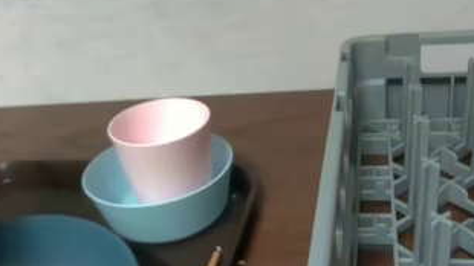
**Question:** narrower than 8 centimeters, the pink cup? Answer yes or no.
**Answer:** yes

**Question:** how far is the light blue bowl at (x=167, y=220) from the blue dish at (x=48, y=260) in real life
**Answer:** 8.3 centimeters

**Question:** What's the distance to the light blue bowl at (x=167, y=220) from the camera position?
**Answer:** 36.3 centimeters

